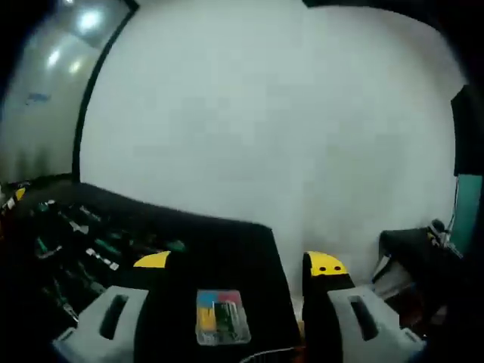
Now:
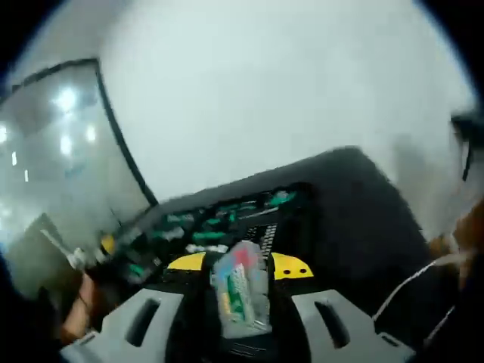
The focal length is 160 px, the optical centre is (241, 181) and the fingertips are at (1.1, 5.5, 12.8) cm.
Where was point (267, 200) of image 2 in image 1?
[165, 241]
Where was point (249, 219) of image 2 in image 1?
[144, 251]
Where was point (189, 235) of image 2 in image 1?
[92, 237]
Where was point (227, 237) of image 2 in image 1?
[122, 258]
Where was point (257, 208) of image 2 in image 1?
[154, 244]
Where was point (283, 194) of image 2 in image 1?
[180, 244]
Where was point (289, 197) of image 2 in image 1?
[183, 249]
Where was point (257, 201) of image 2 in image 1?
[157, 237]
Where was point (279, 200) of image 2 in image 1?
[175, 246]
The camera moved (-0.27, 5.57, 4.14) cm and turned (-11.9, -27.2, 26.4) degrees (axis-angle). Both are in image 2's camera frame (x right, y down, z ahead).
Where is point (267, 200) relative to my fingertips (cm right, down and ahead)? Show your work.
In image 1: (165, 241)
Lens distortion: too large to triangulate
Estimated depth: about 35.6 cm
Right of the camera: about 5.9 cm
Down from the camera: about 4.5 cm
Offset = (right, down, depth) - fingertips = (5.9, 4.5, 35.6) - (1.1, 5.5, 12.8) = (4.8, -1.0, 22.8) cm
Between the fingers? no
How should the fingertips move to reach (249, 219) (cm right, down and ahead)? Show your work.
In image 1: (144, 251)
Lens distortion: too large to triangulate
Estimated depth: about 31.5 cm
Right of the camera: about 1.7 cm
Down from the camera: about 7.8 cm
Offset = (right, down, depth) - fingertips = (1.7, 7.8, 31.5) - (1.1, 5.5, 12.8) = (0.6, 2.3, 18.7) cm
Between the fingers? no
